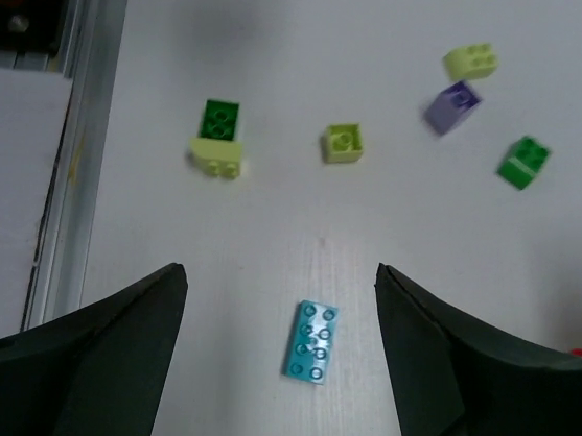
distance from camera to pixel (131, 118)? 40.4 centimetres.
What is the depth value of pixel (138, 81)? 41.7 centimetres.
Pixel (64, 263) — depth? 35.6 centimetres.
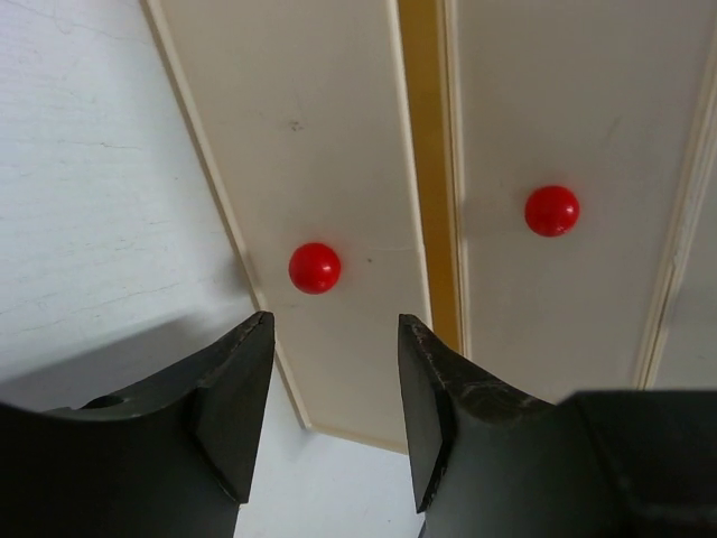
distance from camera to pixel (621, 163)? 15.2 centimetres.
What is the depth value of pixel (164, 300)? 14.8 centimetres.
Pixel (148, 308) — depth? 14.3 centimetres.
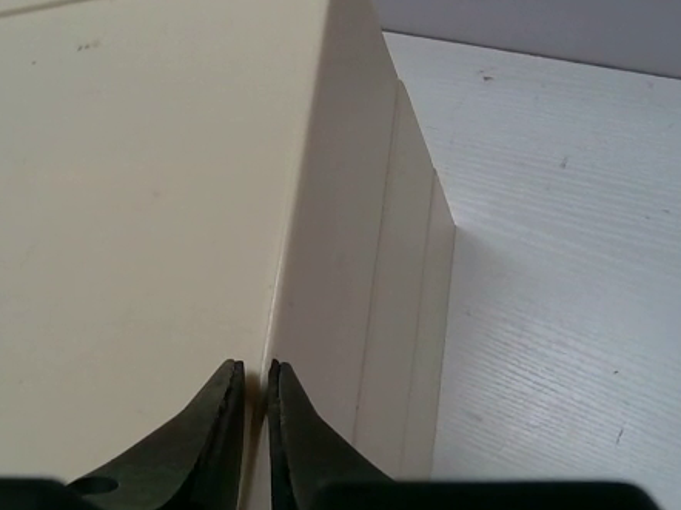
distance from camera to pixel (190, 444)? 8.9 centimetres.
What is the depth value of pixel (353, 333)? 20.0 centimetres.
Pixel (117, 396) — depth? 15.6 centimetres.
